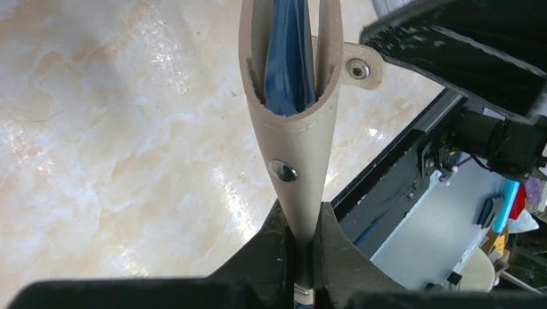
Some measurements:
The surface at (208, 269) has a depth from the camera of 32 cm.
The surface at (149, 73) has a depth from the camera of 23 cm.
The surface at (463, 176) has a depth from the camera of 69 cm.
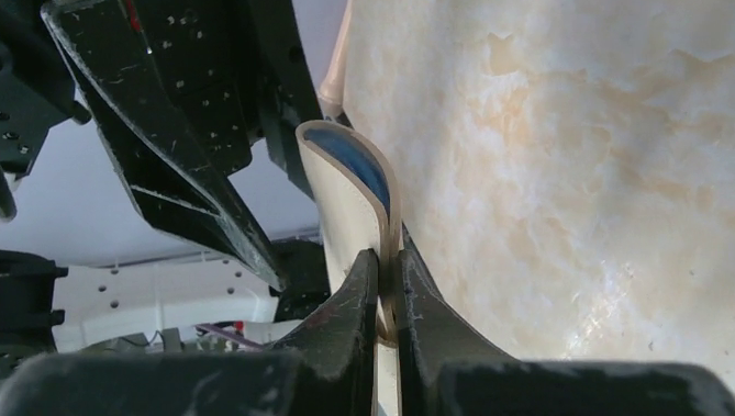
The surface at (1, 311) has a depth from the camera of 42 cm.
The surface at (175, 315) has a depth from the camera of 48 cm.
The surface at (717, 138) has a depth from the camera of 19 cm.
